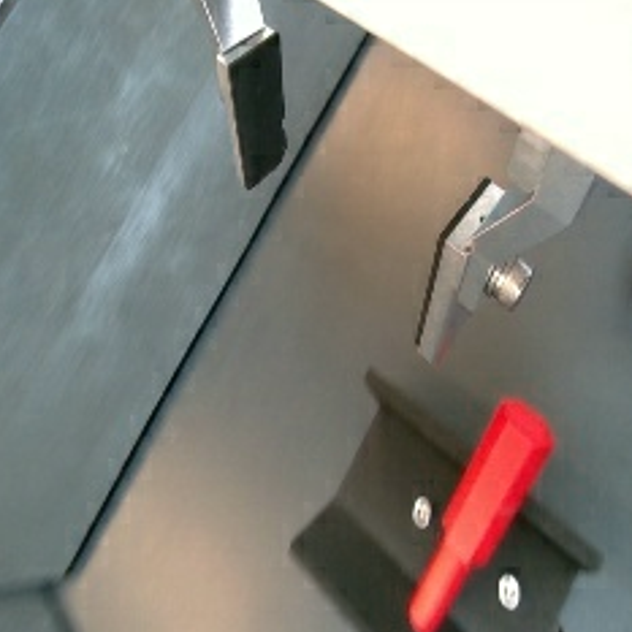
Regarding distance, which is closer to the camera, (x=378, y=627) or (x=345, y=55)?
(x=378, y=627)

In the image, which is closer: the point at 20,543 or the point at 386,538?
the point at 386,538

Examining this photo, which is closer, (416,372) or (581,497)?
(581,497)

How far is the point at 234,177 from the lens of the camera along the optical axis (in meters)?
0.335

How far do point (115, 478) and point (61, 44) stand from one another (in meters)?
0.240

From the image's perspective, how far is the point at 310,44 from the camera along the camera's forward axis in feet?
1.142

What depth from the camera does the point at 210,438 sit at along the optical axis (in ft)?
1.008

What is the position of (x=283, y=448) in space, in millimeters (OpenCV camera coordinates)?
(-22, 67, 285)

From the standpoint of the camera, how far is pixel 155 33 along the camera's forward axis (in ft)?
1.041

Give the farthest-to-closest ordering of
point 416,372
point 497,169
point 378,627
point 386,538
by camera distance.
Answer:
point 497,169 > point 416,372 > point 386,538 > point 378,627

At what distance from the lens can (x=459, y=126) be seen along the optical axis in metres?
0.309

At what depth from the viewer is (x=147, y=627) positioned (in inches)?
11.09

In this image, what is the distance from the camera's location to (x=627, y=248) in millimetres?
245

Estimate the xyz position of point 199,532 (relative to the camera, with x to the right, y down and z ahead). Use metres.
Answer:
(-0.080, 0.112, 0.289)

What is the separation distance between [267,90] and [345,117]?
0.213m

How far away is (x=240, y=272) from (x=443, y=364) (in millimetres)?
168

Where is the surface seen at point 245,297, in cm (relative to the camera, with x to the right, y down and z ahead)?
(-5.5, -1.1, 33.3)

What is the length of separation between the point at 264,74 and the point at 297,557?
0.585 ft

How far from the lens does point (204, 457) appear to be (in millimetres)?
304

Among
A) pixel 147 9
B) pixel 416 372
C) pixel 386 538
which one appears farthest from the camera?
pixel 147 9

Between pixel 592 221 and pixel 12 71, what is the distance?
1.282ft

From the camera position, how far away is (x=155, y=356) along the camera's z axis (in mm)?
323

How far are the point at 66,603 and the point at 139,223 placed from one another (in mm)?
220
